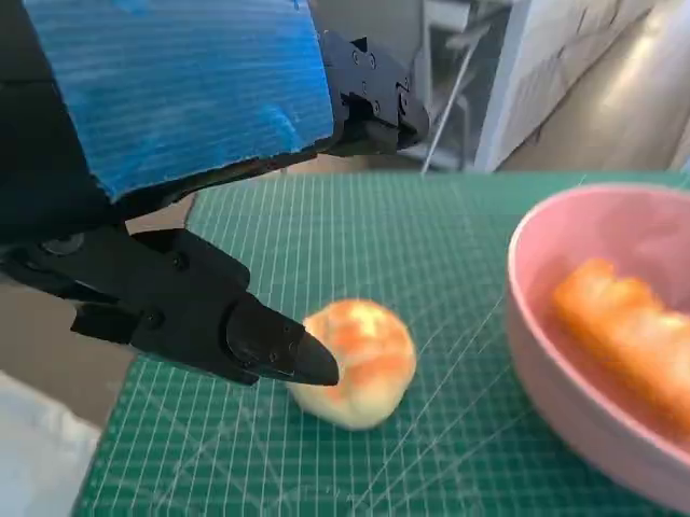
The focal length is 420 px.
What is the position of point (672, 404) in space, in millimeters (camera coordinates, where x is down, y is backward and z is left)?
(73, -214, -168)

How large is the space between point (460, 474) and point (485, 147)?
125.2cm

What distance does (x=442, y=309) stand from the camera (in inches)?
12.59

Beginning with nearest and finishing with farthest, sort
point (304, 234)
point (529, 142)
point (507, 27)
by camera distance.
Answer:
point (304, 234) < point (507, 27) < point (529, 142)

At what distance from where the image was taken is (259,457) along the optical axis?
236mm

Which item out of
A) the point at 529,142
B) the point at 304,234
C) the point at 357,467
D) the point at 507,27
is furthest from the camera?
the point at 529,142

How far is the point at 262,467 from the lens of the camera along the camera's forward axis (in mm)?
232

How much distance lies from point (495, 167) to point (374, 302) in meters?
1.303

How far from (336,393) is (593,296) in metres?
0.163

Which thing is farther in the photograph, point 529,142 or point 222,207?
point 529,142

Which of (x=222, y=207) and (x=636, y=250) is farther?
(x=222, y=207)

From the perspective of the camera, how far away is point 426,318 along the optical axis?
313 mm

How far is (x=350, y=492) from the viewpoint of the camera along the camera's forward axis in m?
0.225

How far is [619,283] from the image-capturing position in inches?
9.94

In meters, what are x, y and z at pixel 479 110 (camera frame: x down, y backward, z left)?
(-0.449, -1.253, -0.404)

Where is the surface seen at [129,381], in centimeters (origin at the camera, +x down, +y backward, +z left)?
(7.7, -26.7, 13.6)

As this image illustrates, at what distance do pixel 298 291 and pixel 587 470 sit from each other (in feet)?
0.712

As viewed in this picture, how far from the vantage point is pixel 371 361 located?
0.226m

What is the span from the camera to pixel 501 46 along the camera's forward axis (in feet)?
3.677

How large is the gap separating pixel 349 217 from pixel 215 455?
235 mm

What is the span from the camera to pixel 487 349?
11.59 inches

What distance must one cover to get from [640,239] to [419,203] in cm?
18.8
